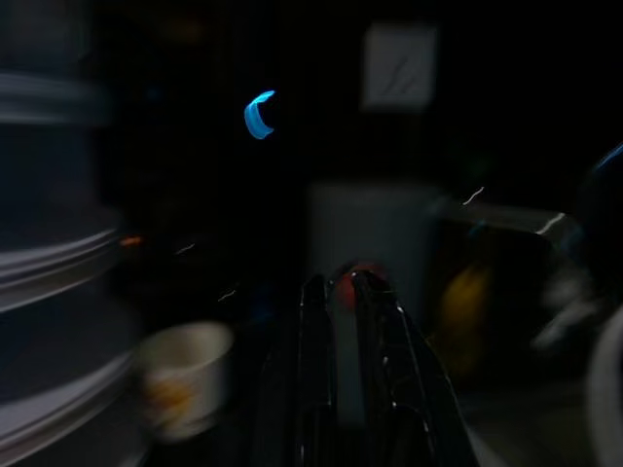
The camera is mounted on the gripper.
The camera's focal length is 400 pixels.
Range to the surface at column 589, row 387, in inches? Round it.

14 in

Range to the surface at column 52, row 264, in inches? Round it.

10 in

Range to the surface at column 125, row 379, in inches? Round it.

12 in

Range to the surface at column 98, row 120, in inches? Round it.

12 in

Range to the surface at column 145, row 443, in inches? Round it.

14 in

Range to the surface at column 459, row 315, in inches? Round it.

17 in

